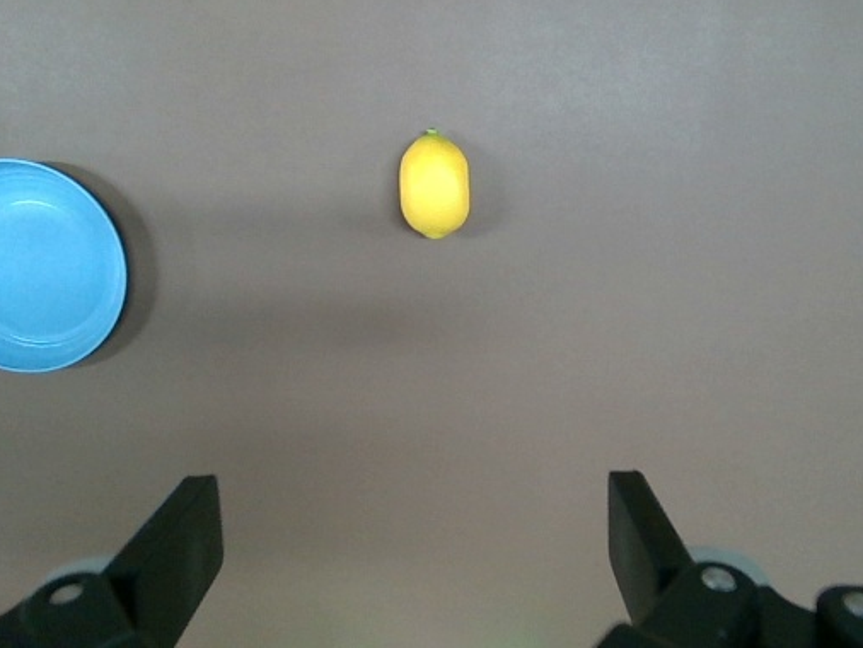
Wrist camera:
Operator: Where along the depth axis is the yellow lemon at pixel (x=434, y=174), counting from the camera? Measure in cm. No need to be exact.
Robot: About 54 centimeters.
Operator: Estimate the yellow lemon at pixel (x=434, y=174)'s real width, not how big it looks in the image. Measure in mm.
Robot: Something like 57 millimeters.
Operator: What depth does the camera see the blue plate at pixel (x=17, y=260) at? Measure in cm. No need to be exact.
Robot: Maybe 61 centimeters.
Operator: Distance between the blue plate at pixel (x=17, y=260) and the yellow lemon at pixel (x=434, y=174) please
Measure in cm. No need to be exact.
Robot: Straight line: 40 centimeters.
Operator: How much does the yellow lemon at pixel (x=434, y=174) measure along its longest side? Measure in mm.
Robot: Maybe 91 millimeters.
